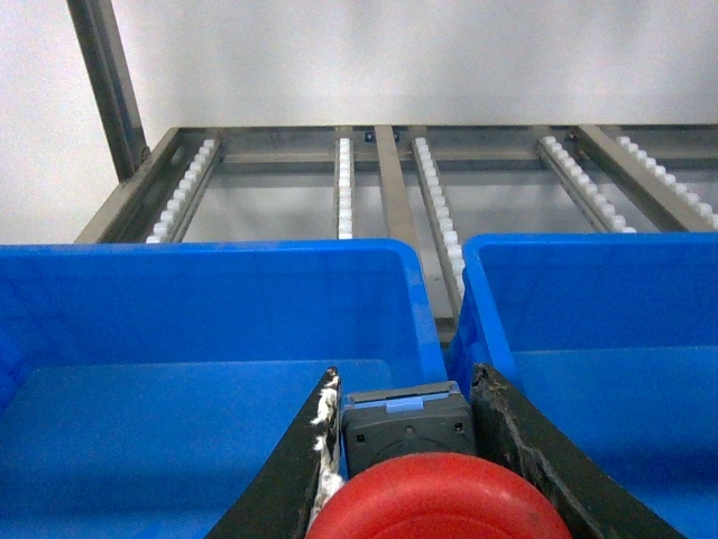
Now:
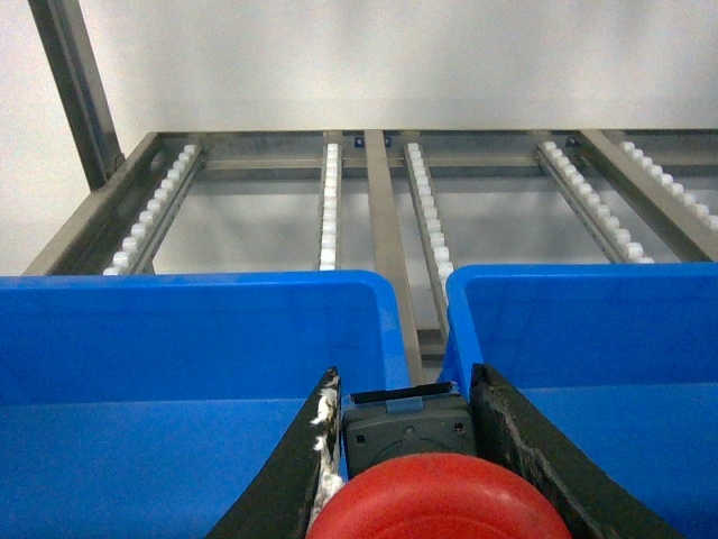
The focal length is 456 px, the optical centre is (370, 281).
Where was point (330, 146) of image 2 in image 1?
[342, 140]
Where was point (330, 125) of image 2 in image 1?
[342, 120]
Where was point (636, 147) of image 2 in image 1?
[632, 142]
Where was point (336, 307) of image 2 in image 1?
[365, 271]
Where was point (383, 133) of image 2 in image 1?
[392, 128]
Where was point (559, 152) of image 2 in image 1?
[558, 146]
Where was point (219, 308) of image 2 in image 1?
[262, 272]
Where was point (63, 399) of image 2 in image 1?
[116, 360]
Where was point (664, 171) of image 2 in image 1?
[658, 163]
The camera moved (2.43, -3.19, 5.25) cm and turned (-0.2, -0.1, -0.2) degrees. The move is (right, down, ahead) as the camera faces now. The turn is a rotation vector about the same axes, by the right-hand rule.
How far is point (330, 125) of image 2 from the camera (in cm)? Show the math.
Match in image 1: (342, 120)
Lens distortion: small
Corrected for the turn = (342, 120) rotated by (0.2, 0.1, 0.2) degrees = (343, 118)
Disparity in x = 343 - 330 = 13 px
Pixels from centre = 343 - 370 = -27 px
Depth = (focal length * move right - pixels from centre * move ahead) / disparity = (456 * 2.43 - (-27) * 5.25) / 13 = (1108.08 - (-141.75)) / 13 = 1249.83 / 13 = 96.1 cm
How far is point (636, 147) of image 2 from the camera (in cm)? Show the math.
Match in image 1: (632, 142)
Lens distortion: small
Corrected for the turn = (632, 142) rotated by (0.2, 0.1, 0.2) degrees = (634, 141)
Disparity in y = 141 - 147 = -6 px, too small to triangulate
Depth by eye ~ 100.2 cm
